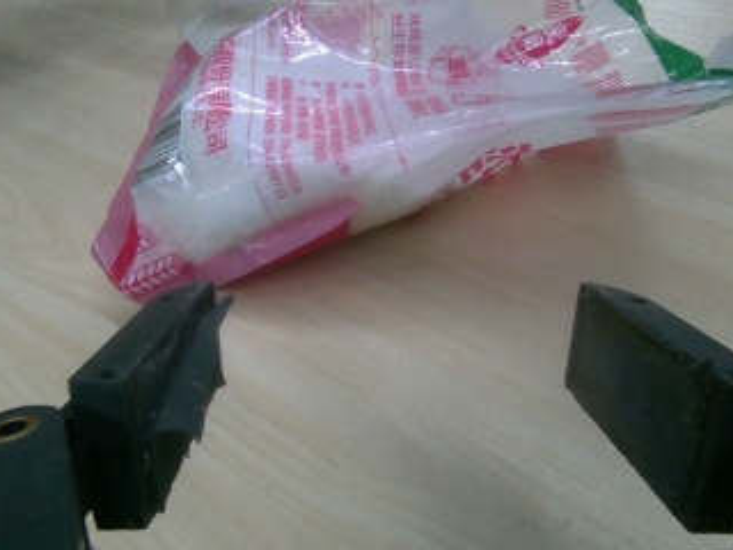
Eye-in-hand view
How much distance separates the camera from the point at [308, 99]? The point at [308, 99] is at a depth of 16.5 centimeters.
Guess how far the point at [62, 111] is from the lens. The point at [62, 111] is at a depth of 26.5 centimeters.
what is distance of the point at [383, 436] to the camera The point at [383, 436] appears at a camera distance of 14.1 centimeters.
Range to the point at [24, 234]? The estimated depth of the point at [24, 234] from the camera is 20.6 centimeters.
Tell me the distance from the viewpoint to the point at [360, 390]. The depth of the point at [360, 390] is 15.0 centimeters.
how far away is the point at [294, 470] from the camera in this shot The distance from the camera to the point at [294, 470] is 13.7 centimeters.
